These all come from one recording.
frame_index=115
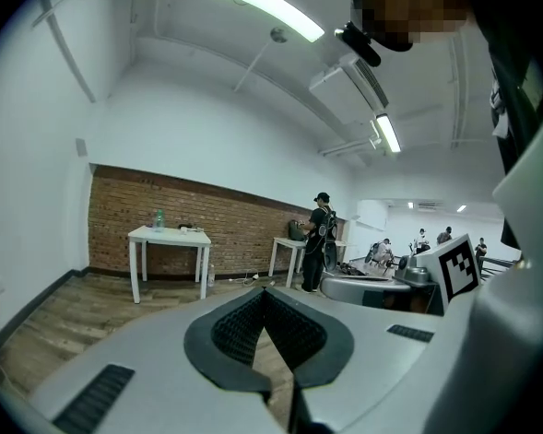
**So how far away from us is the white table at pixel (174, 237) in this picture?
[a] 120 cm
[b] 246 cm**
a

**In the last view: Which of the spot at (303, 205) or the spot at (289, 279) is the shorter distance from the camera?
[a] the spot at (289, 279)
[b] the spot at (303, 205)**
a

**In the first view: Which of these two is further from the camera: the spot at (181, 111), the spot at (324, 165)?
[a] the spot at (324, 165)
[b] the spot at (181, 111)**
a

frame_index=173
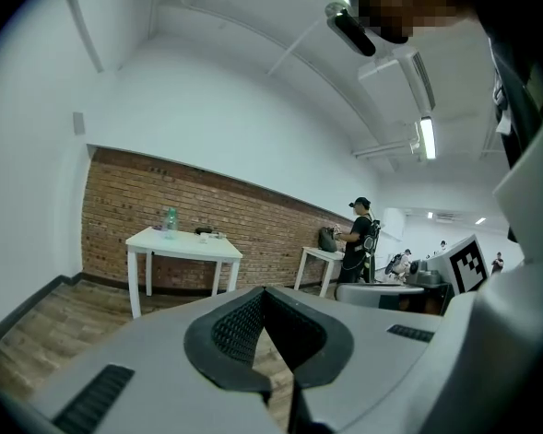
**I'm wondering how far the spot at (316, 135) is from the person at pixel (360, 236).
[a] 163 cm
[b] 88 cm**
a

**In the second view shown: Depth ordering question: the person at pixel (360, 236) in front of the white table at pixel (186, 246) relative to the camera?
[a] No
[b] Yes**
a

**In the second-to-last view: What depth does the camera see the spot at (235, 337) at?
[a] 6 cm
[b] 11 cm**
a

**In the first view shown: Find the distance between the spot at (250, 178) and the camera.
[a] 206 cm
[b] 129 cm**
a

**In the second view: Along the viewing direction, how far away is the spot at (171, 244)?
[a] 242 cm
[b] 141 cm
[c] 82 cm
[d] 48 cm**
c

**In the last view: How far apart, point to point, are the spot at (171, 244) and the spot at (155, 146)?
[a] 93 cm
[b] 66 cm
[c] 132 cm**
a

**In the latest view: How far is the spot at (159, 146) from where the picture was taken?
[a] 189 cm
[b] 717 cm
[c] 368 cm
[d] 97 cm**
d

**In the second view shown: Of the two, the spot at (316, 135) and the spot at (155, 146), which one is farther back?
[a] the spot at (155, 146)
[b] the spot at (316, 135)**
b

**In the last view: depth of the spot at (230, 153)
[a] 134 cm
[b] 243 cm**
a

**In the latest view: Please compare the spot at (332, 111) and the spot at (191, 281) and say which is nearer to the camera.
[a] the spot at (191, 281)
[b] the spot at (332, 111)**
a

